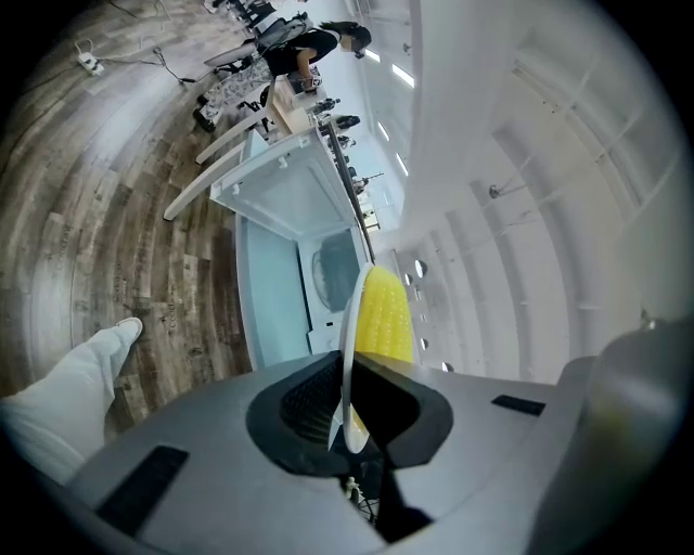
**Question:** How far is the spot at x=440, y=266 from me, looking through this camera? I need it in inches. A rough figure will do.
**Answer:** 223 in.

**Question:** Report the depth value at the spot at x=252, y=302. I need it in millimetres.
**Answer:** 344 mm.

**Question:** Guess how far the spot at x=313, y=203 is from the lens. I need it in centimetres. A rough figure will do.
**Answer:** 38 cm.

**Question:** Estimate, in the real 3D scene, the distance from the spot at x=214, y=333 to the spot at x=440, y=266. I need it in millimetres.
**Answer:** 6544 mm.

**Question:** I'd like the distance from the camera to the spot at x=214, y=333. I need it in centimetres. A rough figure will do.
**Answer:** 84 cm.

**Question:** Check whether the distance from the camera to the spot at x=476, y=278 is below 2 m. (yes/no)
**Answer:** No.

